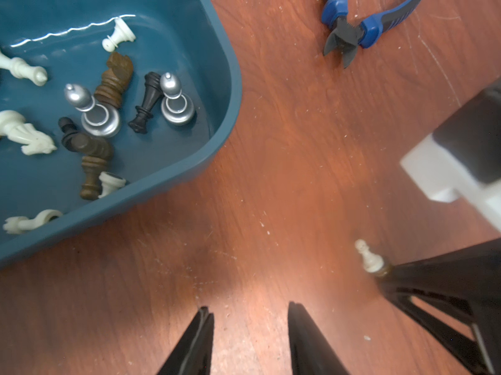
depth of the shallow teal plastic storage box at <7, 184> (centimeters) = 14.8
sideways alignment to the shallow teal plastic storage box at <7, 184> (centimeters) = 17.4 left
the shallow teal plastic storage box at <7, 184> vertical offset from gripper line, end-effector frame (centimeters) = 2.5 up
